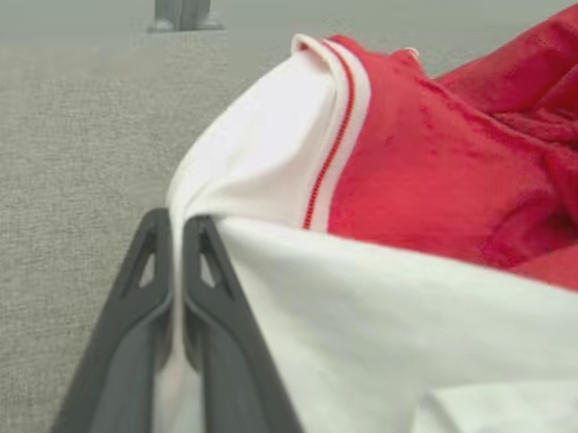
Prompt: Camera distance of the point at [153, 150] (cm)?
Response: 23.2 cm

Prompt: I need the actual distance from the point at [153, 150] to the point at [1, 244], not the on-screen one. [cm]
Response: 8.7 cm

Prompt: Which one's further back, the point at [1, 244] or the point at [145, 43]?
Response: The point at [145, 43]

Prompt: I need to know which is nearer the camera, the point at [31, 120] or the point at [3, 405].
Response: The point at [3, 405]

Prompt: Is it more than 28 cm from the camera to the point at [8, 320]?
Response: No

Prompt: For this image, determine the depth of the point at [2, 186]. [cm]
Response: 19.4 cm

